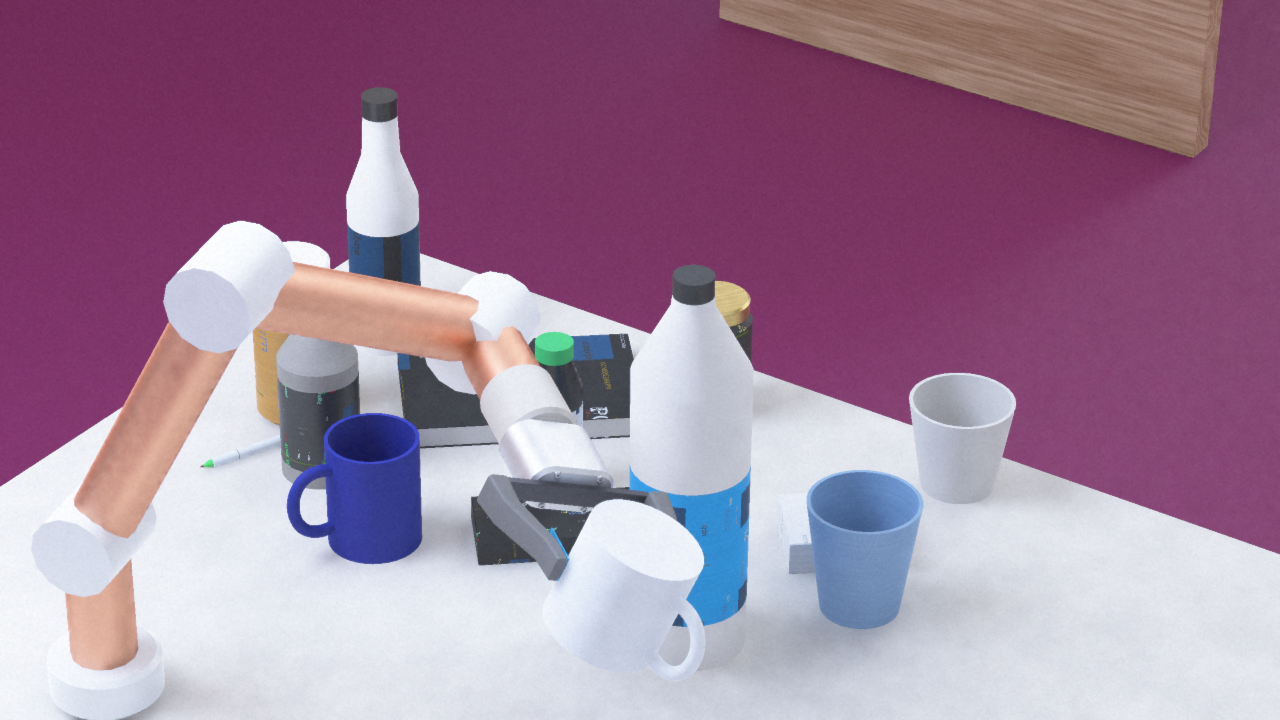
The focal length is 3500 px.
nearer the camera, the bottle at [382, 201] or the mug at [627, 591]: The mug.
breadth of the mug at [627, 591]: 0.10 m.
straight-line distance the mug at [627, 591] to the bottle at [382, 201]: 0.70 m.
